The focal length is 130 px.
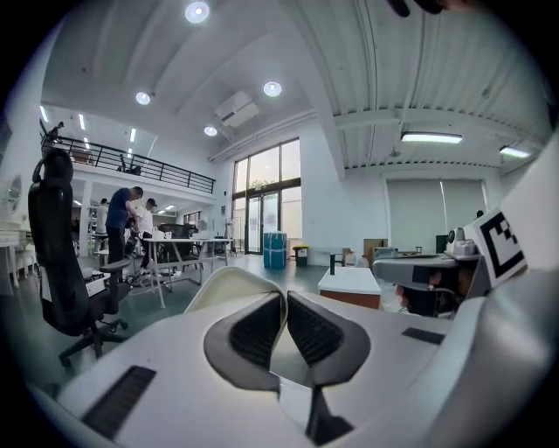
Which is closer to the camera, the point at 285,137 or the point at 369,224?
the point at 369,224

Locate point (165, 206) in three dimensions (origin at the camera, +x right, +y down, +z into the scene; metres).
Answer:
(-6.322, -1.034, 5.883)

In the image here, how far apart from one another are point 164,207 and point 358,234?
8.93 meters

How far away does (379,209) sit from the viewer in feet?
9.50

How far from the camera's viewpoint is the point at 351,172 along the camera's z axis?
3.25 m

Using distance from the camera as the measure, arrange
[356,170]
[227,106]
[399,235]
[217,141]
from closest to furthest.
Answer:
[399,235] → [356,170] → [227,106] → [217,141]

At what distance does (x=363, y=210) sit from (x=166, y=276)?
4.49m

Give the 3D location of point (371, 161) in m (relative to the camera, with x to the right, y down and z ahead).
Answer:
(2.244, -1.591, 2.709)

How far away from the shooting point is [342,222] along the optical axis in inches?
131.47

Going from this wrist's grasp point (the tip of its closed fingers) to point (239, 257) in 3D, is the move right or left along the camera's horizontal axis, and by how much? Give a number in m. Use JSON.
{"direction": "left", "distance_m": 1.431}

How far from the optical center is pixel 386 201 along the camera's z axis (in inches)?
109.98

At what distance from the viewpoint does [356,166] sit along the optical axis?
306.6 cm

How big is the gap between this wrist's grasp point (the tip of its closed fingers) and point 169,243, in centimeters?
210.1

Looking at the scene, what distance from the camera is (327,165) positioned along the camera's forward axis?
3.57 meters

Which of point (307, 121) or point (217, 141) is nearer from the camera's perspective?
point (307, 121)

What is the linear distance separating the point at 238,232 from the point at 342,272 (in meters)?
4.96

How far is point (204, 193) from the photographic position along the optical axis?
580.3 cm

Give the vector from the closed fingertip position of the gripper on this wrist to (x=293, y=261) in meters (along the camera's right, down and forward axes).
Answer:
(0.384, 1.083, 4.035)

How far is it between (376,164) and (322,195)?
5.539 ft

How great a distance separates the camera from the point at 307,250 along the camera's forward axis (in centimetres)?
370.1

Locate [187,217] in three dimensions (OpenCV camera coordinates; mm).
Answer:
(-6144, -548, 7654)

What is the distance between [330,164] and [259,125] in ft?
11.53

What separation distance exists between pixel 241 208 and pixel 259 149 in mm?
2707

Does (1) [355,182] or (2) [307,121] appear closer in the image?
(1) [355,182]

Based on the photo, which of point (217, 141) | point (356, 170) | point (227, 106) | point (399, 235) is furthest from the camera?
point (217, 141)

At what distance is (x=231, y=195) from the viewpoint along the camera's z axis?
5770mm

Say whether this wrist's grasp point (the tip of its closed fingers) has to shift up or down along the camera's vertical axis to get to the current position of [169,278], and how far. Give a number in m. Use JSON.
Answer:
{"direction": "down", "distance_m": 0.660}
